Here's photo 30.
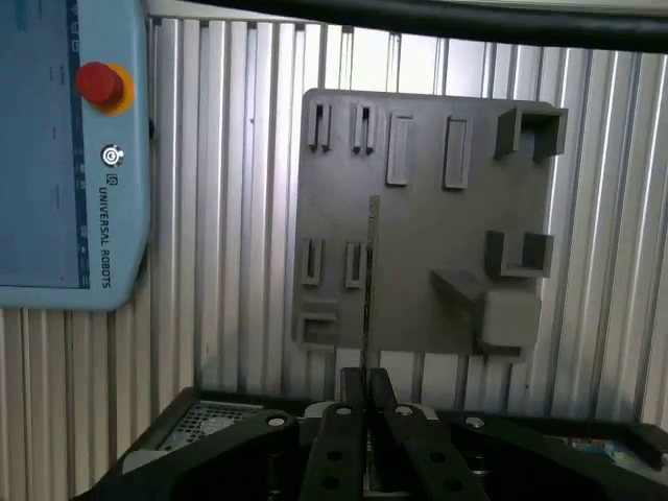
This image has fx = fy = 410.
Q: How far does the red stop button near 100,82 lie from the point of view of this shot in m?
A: 0.288 metres
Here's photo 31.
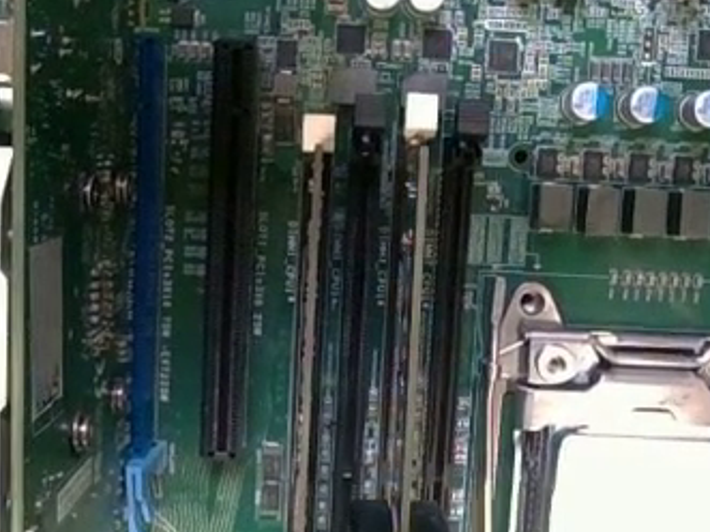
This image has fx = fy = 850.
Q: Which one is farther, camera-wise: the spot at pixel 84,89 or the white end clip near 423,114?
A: the white end clip near 423,114
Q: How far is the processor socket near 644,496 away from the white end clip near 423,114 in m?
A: 0.099 metres
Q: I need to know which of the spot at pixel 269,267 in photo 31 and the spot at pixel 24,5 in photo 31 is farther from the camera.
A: the spot at pixel 269,267 in photo 31
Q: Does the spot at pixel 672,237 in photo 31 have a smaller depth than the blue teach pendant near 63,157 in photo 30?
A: yes
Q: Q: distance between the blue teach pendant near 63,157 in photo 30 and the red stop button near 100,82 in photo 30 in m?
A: 0.072 metres
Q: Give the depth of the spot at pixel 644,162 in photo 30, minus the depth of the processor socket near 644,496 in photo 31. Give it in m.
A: 0.155 metres
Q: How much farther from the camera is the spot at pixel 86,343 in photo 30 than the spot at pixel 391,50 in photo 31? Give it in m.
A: 0.183 metres
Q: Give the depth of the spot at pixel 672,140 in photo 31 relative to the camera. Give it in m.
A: 0.189 metres
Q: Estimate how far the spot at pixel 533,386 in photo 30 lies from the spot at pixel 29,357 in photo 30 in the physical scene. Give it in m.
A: 0.458 metres
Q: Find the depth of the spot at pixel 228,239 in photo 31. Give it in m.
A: 0.184 metres
